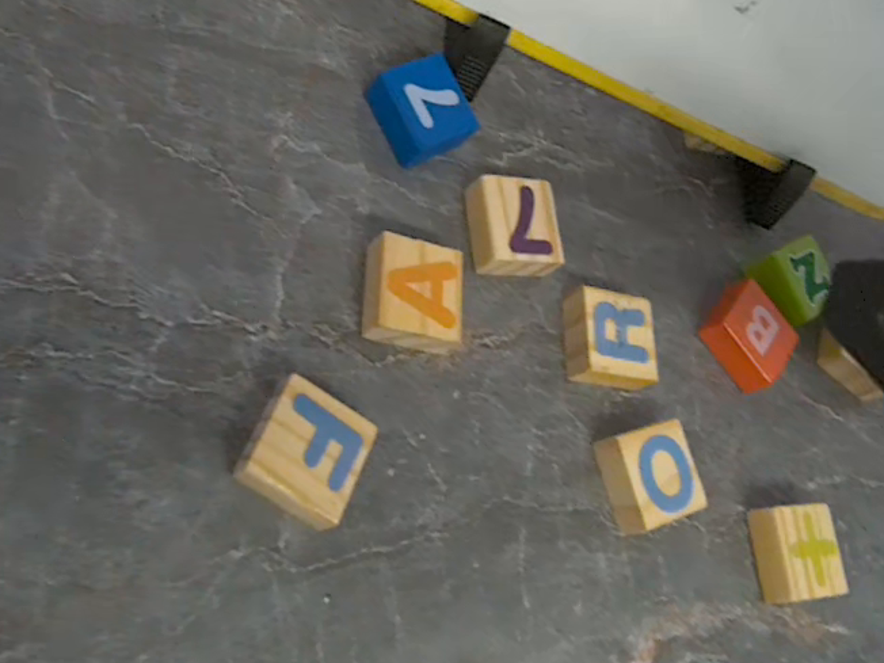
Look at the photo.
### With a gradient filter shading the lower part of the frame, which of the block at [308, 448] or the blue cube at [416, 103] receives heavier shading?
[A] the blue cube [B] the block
B

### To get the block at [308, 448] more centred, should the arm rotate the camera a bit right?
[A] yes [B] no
B

